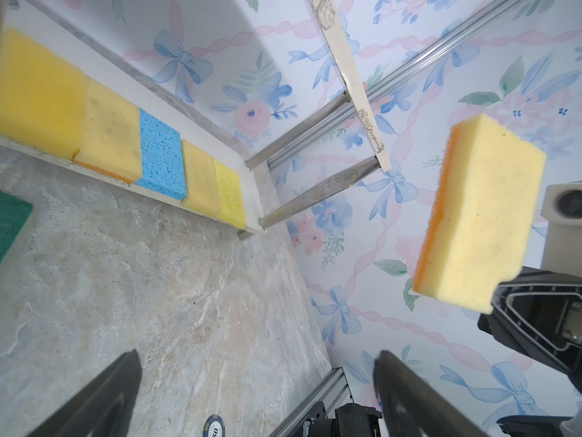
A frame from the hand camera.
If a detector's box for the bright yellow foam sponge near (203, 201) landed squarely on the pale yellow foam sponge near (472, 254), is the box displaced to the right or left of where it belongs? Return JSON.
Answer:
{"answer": "right"}
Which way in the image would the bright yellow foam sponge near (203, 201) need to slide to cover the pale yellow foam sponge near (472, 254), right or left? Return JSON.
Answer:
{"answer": "right"}
